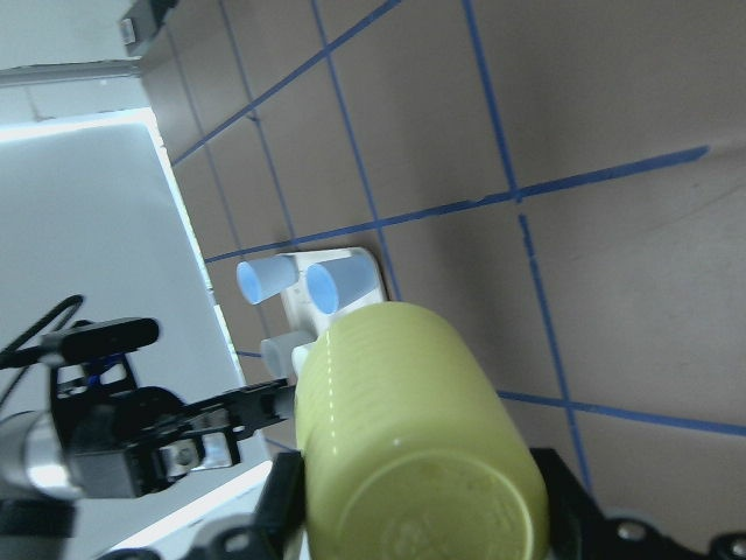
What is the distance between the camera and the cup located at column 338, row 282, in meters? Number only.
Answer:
0.738
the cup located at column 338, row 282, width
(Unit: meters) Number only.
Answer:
0.065
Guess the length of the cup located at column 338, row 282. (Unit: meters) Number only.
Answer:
0.102
